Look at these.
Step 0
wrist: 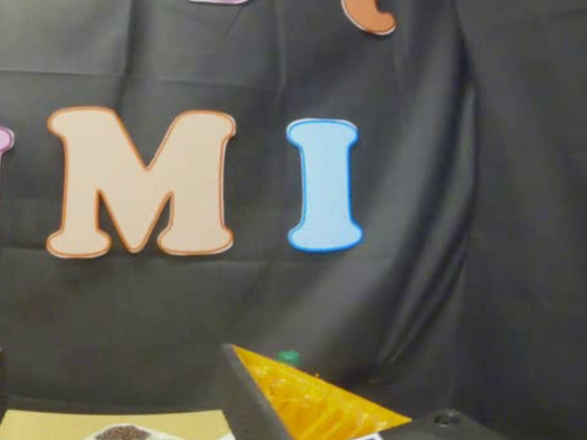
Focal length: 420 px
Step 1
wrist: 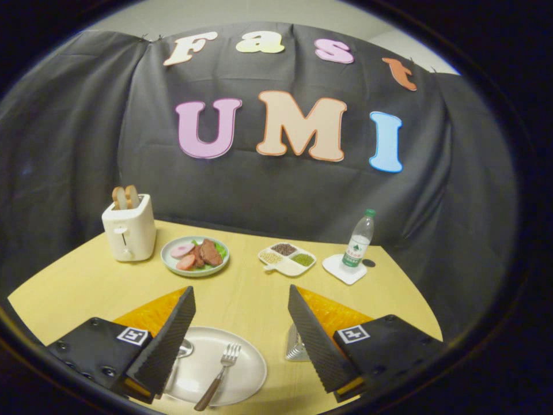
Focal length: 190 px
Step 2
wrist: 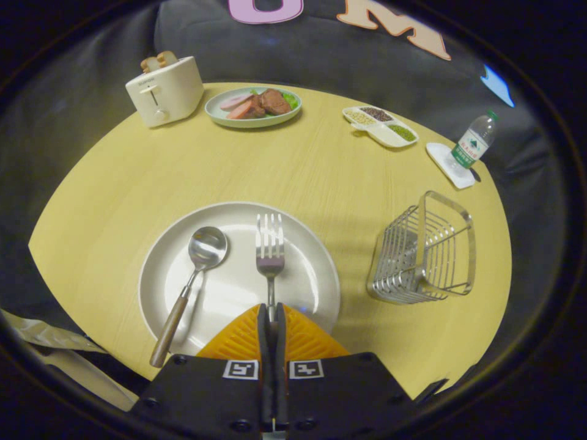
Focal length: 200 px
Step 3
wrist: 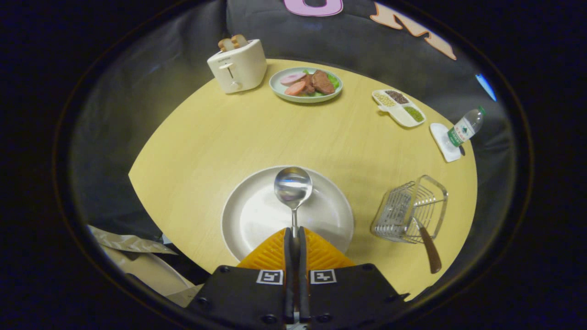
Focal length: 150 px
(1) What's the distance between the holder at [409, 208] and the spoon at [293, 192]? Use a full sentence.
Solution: In the real scene, the holder at [409, 208] and the spoon at [293, 192] are separated by 14.4 cm, point to point.
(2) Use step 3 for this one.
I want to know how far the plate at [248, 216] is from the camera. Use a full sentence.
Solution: From the lens, the plate at [248, 216] is about 23.6 cm away.
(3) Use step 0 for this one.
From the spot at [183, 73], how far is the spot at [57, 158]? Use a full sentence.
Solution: The estimated distance from the spot at [57, 158] to the spot at [183, 73] is 30.3 cm.
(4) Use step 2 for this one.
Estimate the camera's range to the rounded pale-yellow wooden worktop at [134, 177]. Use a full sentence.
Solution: The image puts the rounded pale-yellow wooden worktop at [134, 177] at a depth of 27.4 cm.
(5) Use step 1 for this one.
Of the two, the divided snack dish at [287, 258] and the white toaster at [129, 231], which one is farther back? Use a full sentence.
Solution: Between the white toaster at [129, 231] and the divided snack dish at [287, 258], the one that lies farther from the camera is the divided snack dish.
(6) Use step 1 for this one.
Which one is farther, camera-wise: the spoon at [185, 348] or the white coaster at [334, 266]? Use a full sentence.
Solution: Out of the spoon at [185, 348] and the white coaster at [334, 266], the one further from the camera is the white coaster.
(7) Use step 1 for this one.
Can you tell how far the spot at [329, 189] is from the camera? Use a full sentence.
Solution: The camera depth at the spot at [329, 189] is 71.3 cm.
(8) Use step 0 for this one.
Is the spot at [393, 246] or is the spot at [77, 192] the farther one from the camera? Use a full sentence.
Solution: Out of the spot at [393, 246] and the spot at [77, 192], the one further from the camera is the spot at [393, 246].
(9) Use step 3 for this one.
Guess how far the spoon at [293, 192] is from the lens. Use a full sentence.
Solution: The distance between the lens and the spoon at [293, 192] is 16.0 cm.
